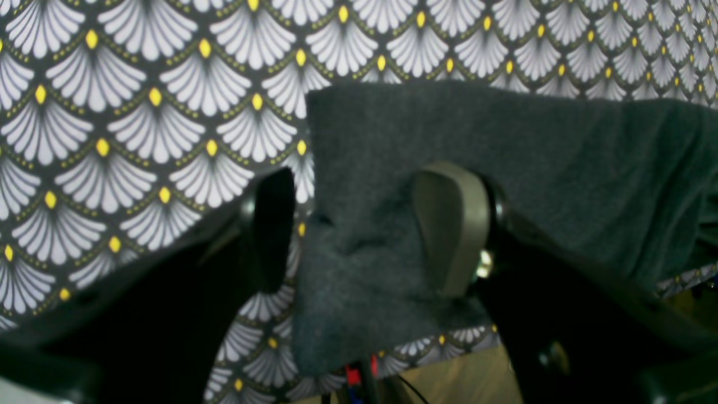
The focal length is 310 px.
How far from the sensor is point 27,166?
11.2 cm

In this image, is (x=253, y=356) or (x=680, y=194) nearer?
(x=253, y=356)

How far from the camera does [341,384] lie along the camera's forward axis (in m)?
0.17

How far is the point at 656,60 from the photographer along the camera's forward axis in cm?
20.0

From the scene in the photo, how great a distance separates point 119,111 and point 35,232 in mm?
57

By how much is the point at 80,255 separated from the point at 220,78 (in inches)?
3.61

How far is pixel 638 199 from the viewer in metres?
0.19

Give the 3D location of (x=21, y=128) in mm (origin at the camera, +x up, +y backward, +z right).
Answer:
(28, -110, -126)

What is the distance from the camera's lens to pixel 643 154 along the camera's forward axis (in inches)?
7.56

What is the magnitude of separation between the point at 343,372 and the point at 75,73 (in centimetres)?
18.0

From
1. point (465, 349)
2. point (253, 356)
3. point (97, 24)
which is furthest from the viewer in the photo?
point (465, 349)

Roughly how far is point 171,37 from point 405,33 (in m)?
0.10

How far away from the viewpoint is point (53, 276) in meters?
0.12

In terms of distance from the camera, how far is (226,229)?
7.9 centimetres

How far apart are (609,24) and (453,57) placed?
112mm

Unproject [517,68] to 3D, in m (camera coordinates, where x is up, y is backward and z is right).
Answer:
(0.076, -0.169, 0.085)

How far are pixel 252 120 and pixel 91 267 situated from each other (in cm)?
8.9

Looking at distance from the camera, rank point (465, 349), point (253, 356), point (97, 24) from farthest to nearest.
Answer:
point (465, 349) → point (253, 356) → point (97, 24)

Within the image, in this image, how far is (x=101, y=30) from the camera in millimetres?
112

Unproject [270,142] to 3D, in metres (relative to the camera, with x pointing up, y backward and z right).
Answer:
(0.028, -0.136, -0.042)

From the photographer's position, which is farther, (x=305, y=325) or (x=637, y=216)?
(x=637, y=216)

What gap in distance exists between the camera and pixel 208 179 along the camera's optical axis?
5.17 inches

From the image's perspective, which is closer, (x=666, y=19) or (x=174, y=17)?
(x=174, y=17)
